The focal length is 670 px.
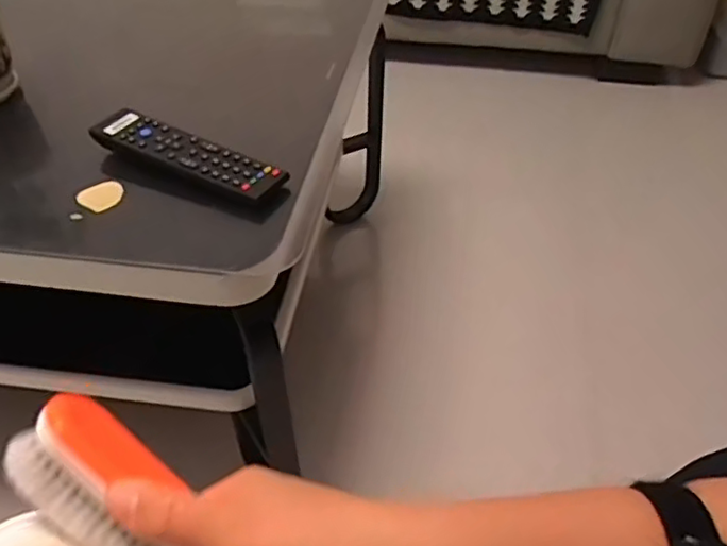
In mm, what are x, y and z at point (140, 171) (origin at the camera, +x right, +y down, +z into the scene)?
(-208, -95, 628)

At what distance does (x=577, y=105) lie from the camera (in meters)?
1.802

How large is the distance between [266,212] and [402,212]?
1.739 meters

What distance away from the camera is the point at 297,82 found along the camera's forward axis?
80.2 centimetres

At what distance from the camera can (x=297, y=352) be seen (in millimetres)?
1391

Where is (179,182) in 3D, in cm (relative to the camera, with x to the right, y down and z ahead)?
(-16.5, -8.1, 60.3)

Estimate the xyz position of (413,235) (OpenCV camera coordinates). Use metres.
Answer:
(0.179, -0.134, 2.398)

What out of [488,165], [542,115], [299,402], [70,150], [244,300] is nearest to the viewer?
[244,300]

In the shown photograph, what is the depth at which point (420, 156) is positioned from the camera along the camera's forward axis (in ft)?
6.879

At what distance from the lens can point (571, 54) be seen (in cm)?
158.7

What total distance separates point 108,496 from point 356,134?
95.7 centimetres

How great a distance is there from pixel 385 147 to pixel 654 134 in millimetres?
767

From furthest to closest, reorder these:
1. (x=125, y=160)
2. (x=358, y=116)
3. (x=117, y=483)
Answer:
1. (x=358, y=116)
2. (x=125, y=160)
3. (x=117, y=483)

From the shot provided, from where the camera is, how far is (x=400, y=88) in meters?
1.864

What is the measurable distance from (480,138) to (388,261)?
0.677 meters

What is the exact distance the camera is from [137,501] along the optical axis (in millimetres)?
272

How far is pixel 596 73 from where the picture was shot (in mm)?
1640

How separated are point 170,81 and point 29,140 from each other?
0.181 m

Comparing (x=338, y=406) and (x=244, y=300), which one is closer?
(x=244, y=300)

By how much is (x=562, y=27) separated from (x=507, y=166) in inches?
25.98

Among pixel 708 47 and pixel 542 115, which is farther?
pixel 542 115

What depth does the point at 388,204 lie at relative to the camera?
2.285 metres
